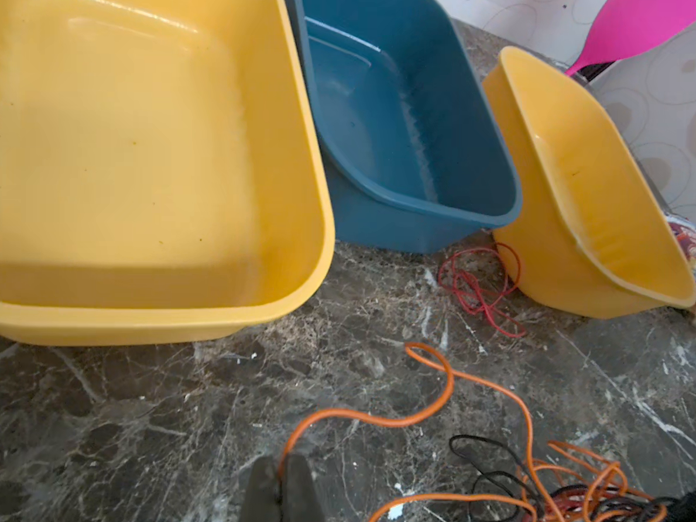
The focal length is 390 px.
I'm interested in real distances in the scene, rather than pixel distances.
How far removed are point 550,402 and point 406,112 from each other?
25.1cm

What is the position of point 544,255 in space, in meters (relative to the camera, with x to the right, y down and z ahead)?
(0.143, -0.004, 0.326)

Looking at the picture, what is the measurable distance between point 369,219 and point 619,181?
1.068ft

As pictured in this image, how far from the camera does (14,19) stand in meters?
0.20

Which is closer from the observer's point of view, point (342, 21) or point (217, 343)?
point (217, 343)

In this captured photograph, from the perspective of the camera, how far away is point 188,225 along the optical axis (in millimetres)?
209

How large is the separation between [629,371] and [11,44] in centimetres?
52.2

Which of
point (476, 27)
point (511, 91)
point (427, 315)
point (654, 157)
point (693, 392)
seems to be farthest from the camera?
point (654, 157)

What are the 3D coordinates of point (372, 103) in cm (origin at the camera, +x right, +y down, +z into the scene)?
(1.9, -13.2, 36.3)

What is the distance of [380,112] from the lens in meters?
0.36

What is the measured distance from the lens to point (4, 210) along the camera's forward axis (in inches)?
6.24

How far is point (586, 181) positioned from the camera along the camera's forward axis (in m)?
0.47

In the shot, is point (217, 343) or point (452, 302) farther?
point (452, 302)

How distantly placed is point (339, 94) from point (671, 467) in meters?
0.39

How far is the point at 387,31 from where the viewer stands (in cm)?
38.5

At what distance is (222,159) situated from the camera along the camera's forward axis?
0.24 m

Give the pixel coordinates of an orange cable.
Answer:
(449,384)

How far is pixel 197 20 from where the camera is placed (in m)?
0.27
